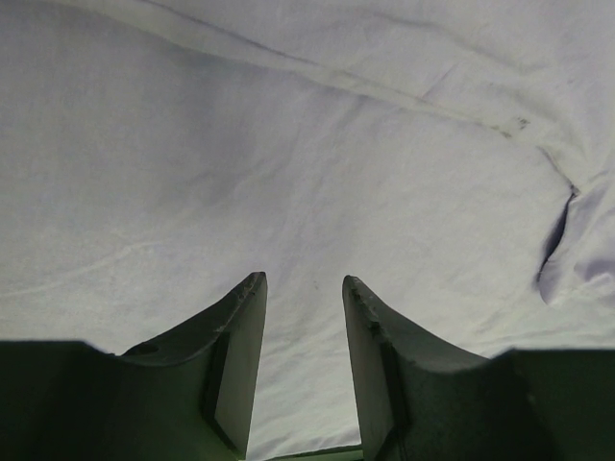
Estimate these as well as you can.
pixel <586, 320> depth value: 15.0 in
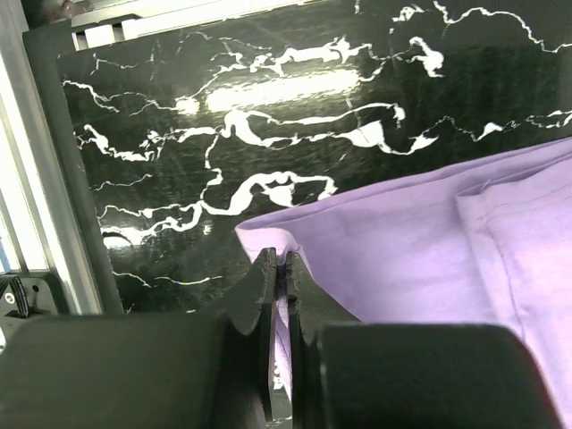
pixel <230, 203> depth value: 8.9 in
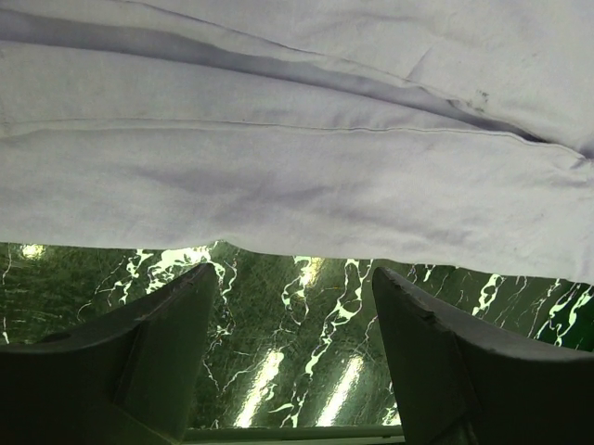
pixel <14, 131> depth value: 6.4 in
